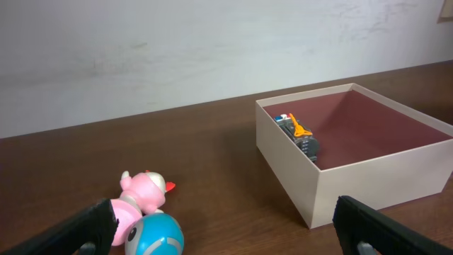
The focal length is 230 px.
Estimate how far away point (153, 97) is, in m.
0.60
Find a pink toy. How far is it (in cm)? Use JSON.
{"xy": [145, 188], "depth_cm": 30.4}
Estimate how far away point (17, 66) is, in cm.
50.0
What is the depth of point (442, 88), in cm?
58.7
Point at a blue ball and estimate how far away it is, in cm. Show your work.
Location: (154, 236)
Edges: (129, 234), (182, 234)
Apparent span = 182 - 129 = 53 px
Real span ≈ 5.2 cm
Depth = focal length · real span / apparent span = 230 · 5.2 / 53 = 22.6 cm
